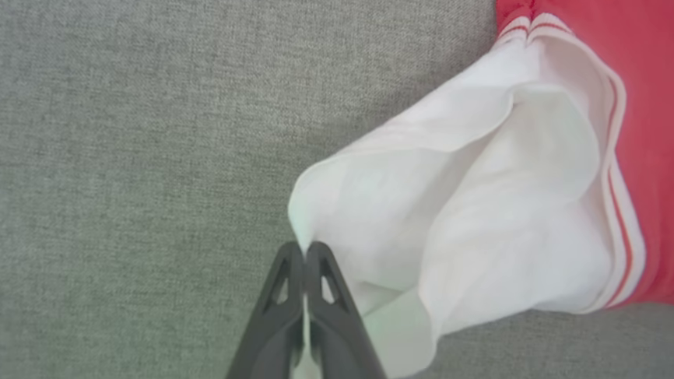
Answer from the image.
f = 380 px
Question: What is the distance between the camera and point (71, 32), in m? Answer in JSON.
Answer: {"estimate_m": 0.111}

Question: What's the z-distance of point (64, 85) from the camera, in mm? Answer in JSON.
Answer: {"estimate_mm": 111}

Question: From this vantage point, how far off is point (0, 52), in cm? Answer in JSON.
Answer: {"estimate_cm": 10.8}

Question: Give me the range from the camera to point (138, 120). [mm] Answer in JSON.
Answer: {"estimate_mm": 115}

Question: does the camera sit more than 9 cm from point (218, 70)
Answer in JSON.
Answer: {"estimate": true}

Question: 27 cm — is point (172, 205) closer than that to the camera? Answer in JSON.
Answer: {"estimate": true}

